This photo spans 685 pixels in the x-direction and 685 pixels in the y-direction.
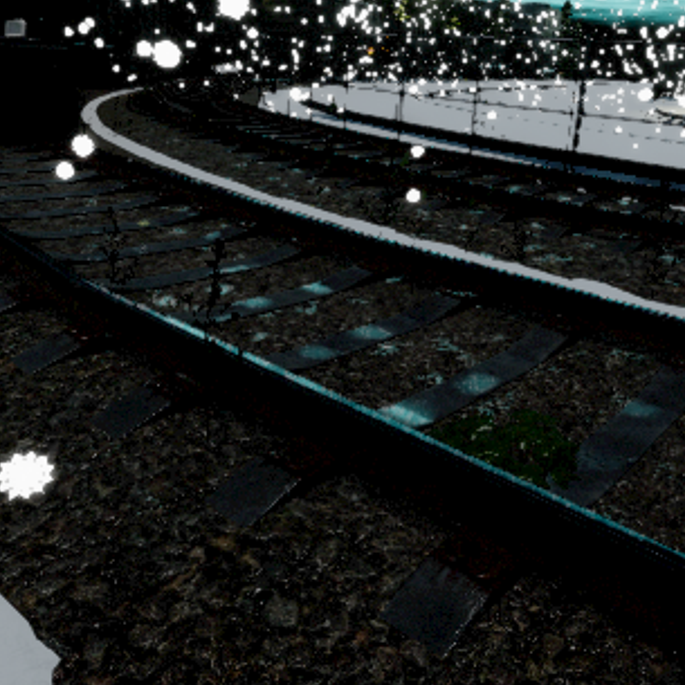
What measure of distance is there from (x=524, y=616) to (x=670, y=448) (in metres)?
1.33

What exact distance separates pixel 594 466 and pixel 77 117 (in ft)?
49.6

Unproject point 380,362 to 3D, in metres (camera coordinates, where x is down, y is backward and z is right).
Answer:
(0.08, -3.79, 0.21)

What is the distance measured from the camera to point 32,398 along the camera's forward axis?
3313mm

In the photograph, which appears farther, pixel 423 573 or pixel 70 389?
pixel 70 389

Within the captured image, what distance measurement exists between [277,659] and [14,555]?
3.22 ft

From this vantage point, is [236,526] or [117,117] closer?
[236,526]

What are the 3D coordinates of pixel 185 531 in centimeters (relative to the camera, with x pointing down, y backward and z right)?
(60, -251, -51)

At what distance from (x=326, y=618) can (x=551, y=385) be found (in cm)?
191

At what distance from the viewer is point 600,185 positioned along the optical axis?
8697 mm

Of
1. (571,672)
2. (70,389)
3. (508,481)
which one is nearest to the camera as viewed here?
(571,672)

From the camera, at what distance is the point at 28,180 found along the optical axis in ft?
25.6

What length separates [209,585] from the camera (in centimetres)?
230

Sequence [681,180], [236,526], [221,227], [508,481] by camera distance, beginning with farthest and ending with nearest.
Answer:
[681,180] > [221,227] > [236,526] > [508,481]

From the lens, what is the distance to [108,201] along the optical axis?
7.15 m

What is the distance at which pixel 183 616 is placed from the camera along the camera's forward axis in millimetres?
2207

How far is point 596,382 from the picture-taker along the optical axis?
12.0 feet

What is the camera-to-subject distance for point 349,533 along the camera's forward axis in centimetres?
245

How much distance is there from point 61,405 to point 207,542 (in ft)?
3.83

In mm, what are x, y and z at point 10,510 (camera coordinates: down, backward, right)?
(559, -2667, -1142)

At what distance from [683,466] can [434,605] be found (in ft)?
4.63

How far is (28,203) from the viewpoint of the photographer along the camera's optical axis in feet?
22.6
